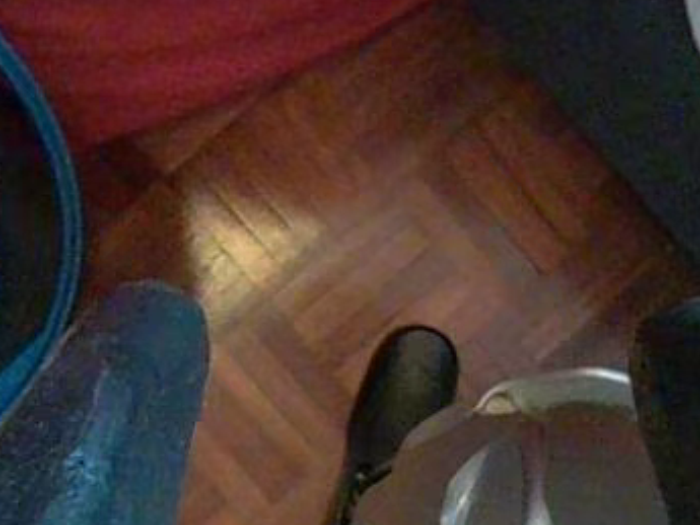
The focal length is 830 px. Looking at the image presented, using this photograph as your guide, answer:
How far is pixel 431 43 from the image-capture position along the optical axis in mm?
644

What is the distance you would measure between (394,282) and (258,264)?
107 millimetres

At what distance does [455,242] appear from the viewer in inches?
25.34

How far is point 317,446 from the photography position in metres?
0.640

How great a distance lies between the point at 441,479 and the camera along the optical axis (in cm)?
31.8

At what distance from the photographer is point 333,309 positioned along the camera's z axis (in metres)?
0.642

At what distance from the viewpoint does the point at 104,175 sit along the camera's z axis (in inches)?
25.23

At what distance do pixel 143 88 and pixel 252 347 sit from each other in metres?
0.213

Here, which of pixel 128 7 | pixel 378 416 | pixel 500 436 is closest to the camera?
pixel 500 436

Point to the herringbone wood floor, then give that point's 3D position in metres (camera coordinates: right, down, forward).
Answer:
(380, 232), at (0.022, -0.024, 0.643)

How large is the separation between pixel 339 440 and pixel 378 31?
321mm

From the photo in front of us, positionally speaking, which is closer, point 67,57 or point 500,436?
point 500,436

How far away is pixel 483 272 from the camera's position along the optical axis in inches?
25.33

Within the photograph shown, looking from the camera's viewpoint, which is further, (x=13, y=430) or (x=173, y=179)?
(x=173, y=179)

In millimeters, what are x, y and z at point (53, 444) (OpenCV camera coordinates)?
(-24, 15, 66)

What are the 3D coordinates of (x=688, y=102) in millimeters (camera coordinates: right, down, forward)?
(189, -90, 459)

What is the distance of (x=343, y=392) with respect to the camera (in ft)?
2.104

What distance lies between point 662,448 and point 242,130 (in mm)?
574
